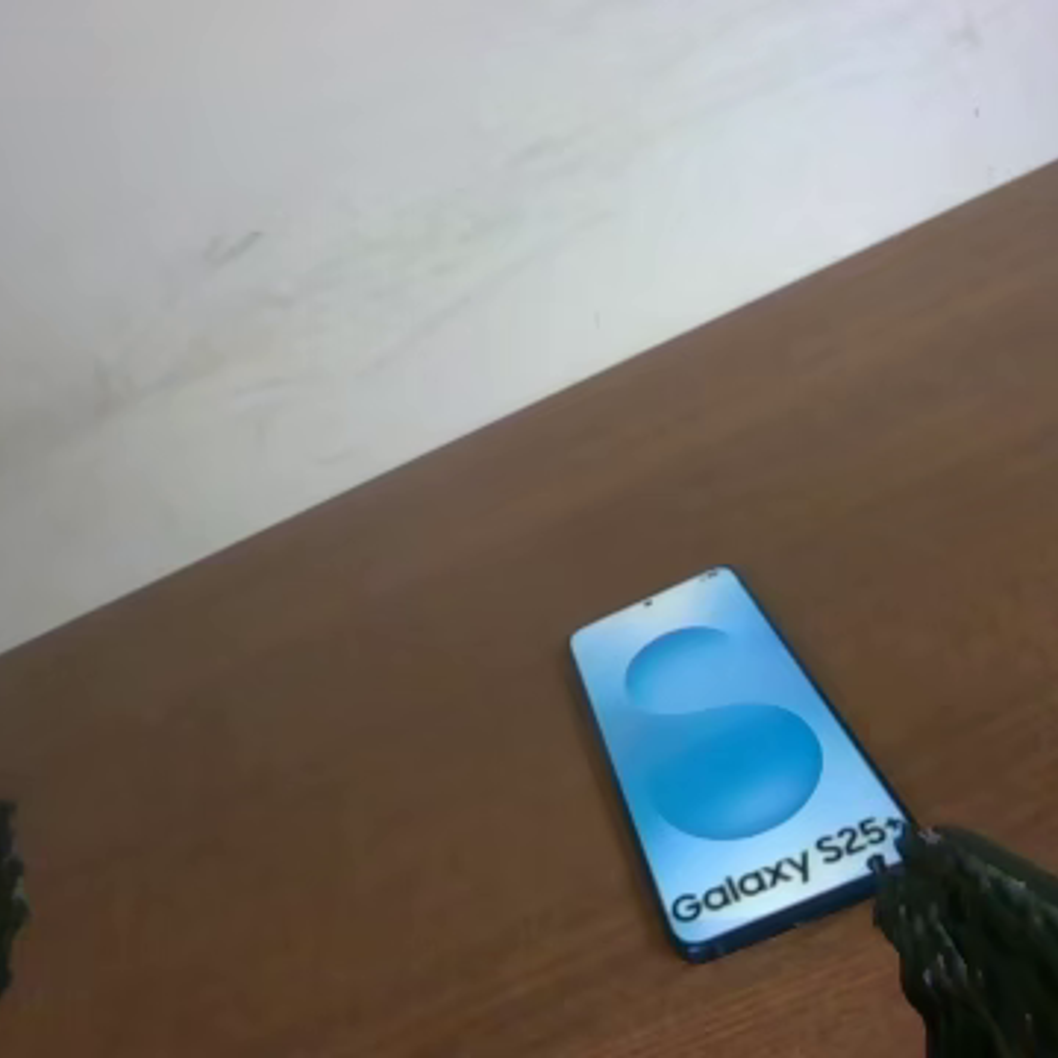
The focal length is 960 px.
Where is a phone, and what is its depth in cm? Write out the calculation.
Location: (768, 812)
Edge pixels: (622, 798), (836, 715)
Size in pixels = sqrt((836 - 622)^2 + (798 - 715)^2) = 230 px
True size: about 7.5 cm
Depth = focal length * true size / size in pixels = 960 * 7.5 / 230 = 31.3 cm
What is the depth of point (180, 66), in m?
0.52
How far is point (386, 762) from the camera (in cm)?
39.7
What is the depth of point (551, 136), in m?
0.56
